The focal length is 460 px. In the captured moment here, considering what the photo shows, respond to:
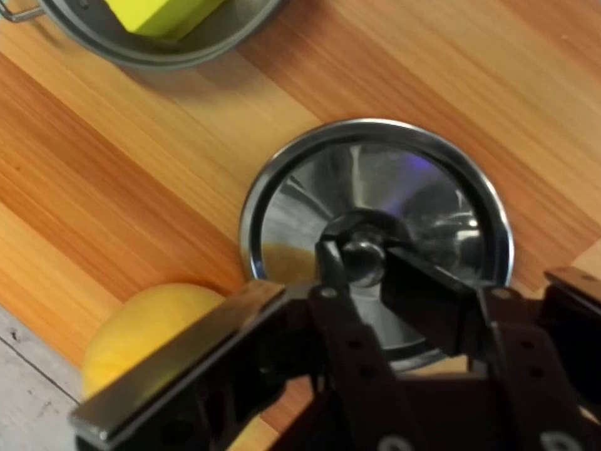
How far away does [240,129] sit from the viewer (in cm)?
17.7

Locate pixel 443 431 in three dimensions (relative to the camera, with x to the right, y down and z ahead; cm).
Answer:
(2.5, 3.6, 8.1)

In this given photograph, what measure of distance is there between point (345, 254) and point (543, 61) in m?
0.089

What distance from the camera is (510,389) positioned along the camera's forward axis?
0.262ft

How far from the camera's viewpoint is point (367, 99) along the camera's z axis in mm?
163

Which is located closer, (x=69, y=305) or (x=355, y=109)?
(x=355, y=109)

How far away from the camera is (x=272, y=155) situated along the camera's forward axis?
176 mm

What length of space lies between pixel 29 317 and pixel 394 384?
21.6 centimetres

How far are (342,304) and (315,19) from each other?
0.101 metres

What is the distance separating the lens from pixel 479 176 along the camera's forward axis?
0.159m

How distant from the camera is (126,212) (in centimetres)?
20.0

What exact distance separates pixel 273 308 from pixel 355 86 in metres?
0.089

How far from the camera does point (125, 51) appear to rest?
15.8cm

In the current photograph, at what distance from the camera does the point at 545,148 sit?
0.510 feet

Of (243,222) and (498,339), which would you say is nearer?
(498,339)

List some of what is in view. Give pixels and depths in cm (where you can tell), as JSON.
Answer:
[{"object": "wooden counter", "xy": [144, 200], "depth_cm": 19.6}, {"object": "yellow block", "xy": [160, 14]}, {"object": "silver disc lid", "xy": [374, 181], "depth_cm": 16.9}]

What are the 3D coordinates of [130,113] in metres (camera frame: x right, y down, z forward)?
(-0.069, -0.045, 0.185)
